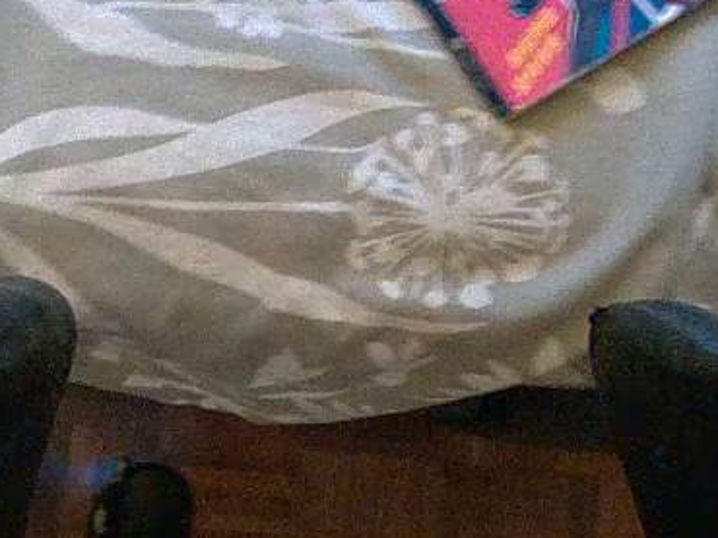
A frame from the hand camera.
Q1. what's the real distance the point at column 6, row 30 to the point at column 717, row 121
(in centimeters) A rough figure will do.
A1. They're about 27 centimeters apart.

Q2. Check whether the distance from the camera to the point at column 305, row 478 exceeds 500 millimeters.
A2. Yep.

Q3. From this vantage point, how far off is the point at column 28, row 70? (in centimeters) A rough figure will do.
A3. I'd say 27 centimeters.

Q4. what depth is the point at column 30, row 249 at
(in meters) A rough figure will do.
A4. Maybe 0.28 meters.

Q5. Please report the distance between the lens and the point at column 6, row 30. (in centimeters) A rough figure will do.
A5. About 27 centimeters.

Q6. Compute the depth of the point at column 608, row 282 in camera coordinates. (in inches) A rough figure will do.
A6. Around 12 inches.

